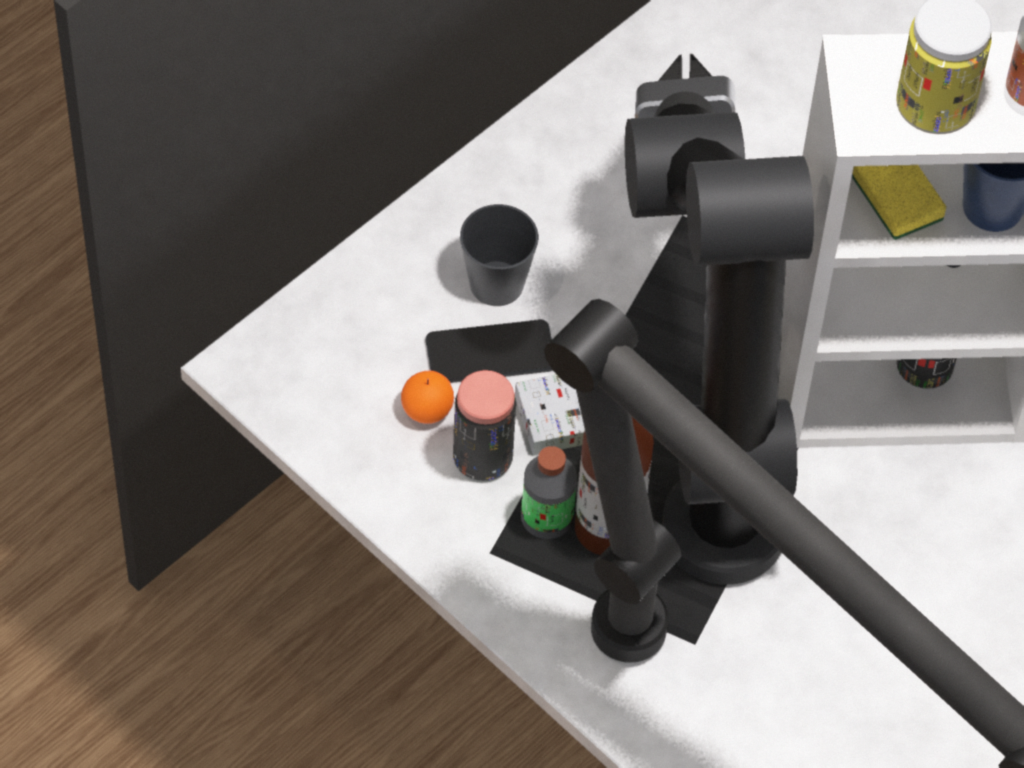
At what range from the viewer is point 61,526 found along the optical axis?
4.651m

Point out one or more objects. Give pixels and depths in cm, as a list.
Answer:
- sponge (900, 197): 363.7 cm
- bottle (549, 494): 379.7 cm

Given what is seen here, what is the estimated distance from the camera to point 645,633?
3.775 m

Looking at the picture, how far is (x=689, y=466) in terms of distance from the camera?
340.4cm

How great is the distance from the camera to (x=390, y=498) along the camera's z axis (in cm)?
389.7

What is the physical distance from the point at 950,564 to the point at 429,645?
93.1 cm

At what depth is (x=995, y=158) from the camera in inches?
137.19

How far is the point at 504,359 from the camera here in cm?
399.0

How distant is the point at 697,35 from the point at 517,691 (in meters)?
0.904

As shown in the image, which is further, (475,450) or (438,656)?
(438,656)

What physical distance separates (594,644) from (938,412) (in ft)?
1.621

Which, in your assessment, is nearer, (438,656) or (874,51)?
(874,51)

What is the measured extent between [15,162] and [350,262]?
105.5cm

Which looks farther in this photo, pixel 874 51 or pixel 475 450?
pixel 475 450

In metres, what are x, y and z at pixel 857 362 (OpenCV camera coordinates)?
(0.398, -0.025, 3.991)

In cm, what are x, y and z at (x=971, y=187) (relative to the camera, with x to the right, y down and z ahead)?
(47.7, -20.4, 359.7)

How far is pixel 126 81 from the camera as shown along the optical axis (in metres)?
3.732

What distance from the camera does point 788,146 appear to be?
13.695ft
